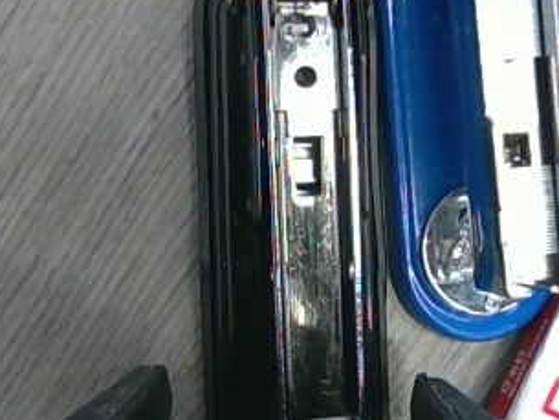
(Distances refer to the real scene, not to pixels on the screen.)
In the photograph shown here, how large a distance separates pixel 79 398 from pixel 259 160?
66 mm

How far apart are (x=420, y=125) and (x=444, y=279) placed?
3.3cm

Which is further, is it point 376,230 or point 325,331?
point 376,230

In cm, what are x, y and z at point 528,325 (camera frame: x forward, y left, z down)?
(16.1, -5.7, 2.6)

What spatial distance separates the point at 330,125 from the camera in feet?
0.44

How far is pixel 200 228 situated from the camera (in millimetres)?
153

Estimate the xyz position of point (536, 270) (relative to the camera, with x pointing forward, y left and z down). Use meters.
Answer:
(0.131, -0.048, 0.011)

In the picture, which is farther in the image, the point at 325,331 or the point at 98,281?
the point at 98,281

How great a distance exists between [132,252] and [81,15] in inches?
1.93

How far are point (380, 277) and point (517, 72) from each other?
0.166 ft

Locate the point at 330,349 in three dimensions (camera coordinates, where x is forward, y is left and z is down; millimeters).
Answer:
(131, -10, 26)

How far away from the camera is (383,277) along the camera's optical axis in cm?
15.7

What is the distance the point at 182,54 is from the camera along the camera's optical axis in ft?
0.51

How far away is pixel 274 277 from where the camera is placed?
0.13m

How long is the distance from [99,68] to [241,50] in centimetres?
3.2

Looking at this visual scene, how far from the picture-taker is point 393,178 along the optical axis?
15.4cm

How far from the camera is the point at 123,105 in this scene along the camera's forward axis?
15.4 centimetres

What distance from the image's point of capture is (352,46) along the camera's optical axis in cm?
13.5

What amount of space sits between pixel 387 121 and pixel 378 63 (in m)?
0.01

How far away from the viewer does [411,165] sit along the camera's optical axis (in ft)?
0.50
